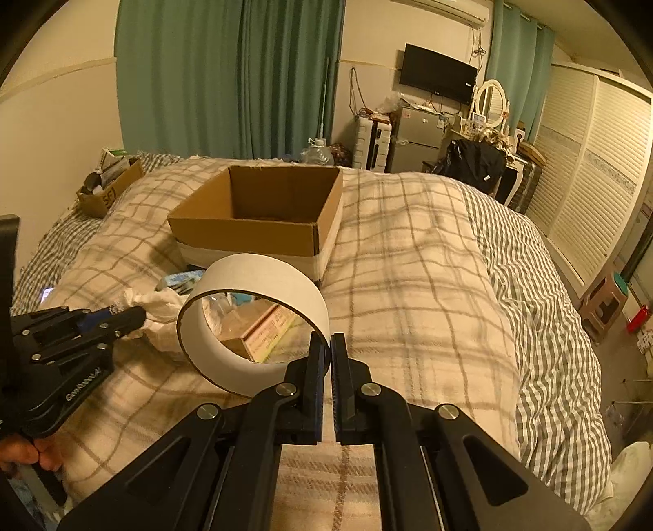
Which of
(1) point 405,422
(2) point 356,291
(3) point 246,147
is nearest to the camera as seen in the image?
(1) point 405,422

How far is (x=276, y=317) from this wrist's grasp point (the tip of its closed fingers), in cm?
11.6

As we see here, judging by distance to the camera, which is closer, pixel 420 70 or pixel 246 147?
pixel 420 70

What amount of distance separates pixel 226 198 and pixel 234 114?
7.013 ft

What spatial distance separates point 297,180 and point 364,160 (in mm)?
1739

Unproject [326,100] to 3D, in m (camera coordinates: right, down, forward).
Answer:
(0.005, -1.645, 1.982)

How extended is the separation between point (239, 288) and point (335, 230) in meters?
0.297

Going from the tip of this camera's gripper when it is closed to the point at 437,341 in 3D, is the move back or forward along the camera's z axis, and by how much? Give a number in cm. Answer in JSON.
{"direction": "forward", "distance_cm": 6.0}

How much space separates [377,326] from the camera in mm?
212

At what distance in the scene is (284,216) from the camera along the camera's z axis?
47.3 centimetres

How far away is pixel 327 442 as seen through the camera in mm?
126

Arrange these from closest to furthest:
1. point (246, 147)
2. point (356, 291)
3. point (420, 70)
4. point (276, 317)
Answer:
point (276, 317) < point (356, 291) < point (420, 70) < point (246, 147)

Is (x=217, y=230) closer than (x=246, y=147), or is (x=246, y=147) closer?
(x=217, y=230)

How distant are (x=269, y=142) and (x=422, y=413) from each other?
8.725 feet

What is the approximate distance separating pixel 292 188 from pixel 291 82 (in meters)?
2.180

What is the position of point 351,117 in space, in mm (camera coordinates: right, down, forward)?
(237, -1475, 2051)

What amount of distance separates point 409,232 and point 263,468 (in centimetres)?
39.4

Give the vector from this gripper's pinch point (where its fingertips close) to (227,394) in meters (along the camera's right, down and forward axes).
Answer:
(-0.080, 0.059, 0.044)

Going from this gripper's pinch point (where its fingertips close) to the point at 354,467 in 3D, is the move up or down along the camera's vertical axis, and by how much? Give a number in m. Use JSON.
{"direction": "down", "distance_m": 0.072}

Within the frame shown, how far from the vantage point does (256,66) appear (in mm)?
1707

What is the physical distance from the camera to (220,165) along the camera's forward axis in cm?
60.5

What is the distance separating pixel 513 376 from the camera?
0.173 meters

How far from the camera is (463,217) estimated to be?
414mm

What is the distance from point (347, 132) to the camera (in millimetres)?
2151

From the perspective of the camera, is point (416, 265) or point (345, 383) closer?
point (345, 383)

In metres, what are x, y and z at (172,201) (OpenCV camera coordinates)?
(-0.315, -0.147, 0.430)

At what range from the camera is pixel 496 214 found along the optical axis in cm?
48.1
